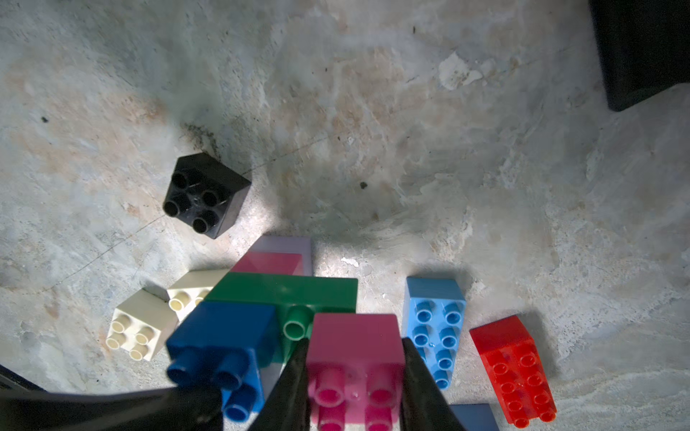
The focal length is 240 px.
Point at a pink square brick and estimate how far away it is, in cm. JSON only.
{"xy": [354, 358], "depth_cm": 7.3}
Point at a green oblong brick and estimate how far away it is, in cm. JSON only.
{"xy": [284, 290], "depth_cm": 10.3}
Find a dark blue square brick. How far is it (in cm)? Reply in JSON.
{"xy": [224, 335], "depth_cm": 8.3}
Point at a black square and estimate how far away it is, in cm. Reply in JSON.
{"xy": [205, 193], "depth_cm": 12.0}
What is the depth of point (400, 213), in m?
0.142
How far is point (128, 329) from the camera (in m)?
0.159
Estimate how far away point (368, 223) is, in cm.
14.5
